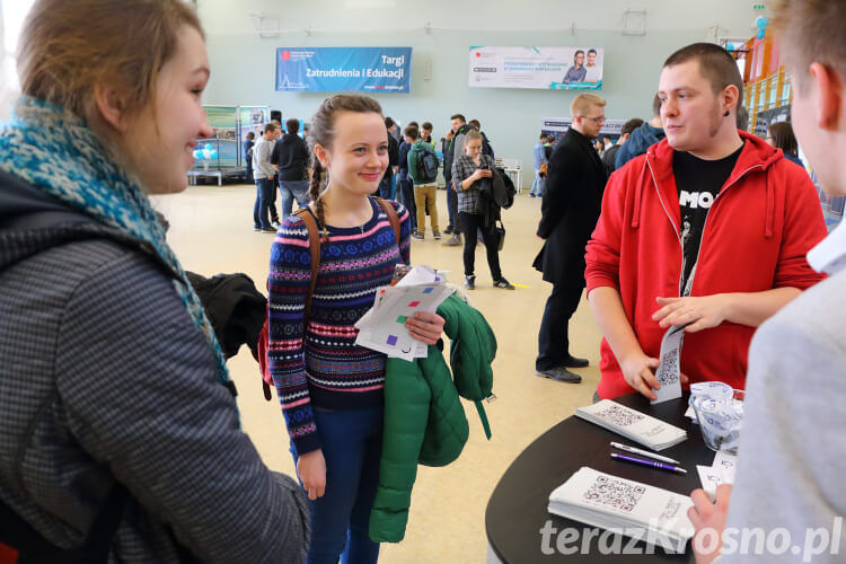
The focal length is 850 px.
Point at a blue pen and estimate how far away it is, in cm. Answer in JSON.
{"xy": [649, 463], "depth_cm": 158.0}
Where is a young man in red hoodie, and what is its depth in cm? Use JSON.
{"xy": [697, 236], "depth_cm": 193.3}
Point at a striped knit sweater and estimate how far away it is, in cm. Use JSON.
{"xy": [328, 318], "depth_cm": 186.5}
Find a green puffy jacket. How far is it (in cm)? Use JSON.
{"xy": [429, 413], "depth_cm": 196.0}
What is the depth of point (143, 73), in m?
1.152
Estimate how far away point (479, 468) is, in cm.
291.4
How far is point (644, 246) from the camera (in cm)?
197.3
